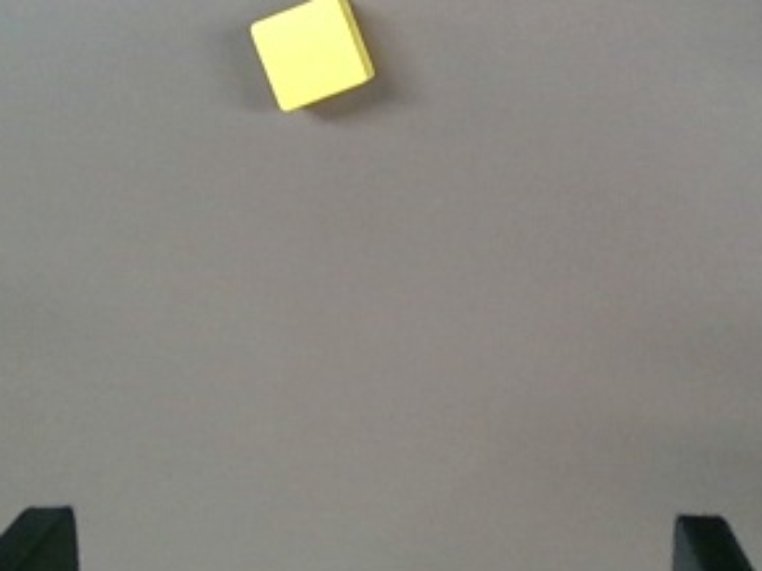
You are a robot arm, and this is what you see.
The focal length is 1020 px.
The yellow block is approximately five centimetres in width.
